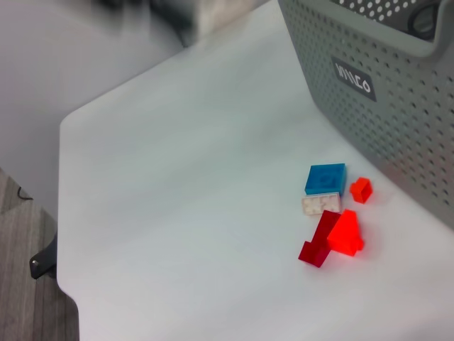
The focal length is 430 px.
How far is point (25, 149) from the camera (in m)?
0.718
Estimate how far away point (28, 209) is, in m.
1.923
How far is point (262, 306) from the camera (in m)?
0.334
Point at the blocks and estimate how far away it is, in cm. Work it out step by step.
Location: (331, 215)
Endpoints: (309, 264), (331, 211)
Span in pixels = √((331 - 309)² + (264 - 211)²) = 57 px
Real span ≈ 4.9 cm
Depth = focal length · real span / span in pixels = 430 · 4.9 / 57 = 37.0 cm
